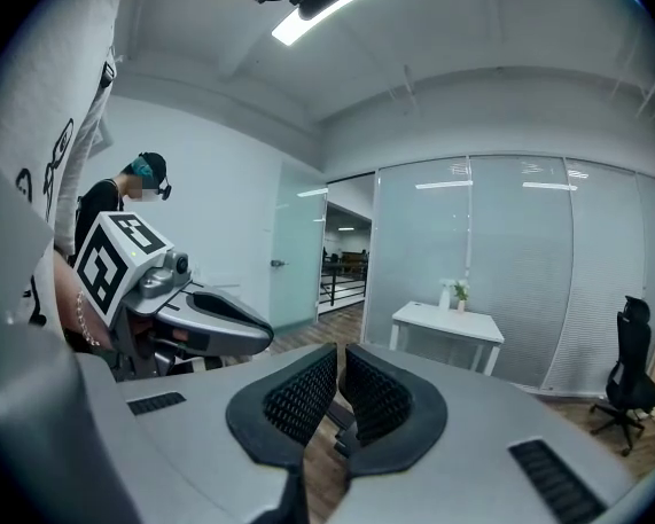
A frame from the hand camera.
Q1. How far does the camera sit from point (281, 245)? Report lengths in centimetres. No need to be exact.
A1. 204 centimetres

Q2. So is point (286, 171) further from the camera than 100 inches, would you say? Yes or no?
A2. no

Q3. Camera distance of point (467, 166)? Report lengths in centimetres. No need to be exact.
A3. 126 centimetres

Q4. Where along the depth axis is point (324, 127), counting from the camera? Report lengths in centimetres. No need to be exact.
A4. 240 centimetres

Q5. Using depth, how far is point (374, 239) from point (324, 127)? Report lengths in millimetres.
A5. 2081 millimetres

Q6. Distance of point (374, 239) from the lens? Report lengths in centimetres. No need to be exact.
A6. 196 centimetres

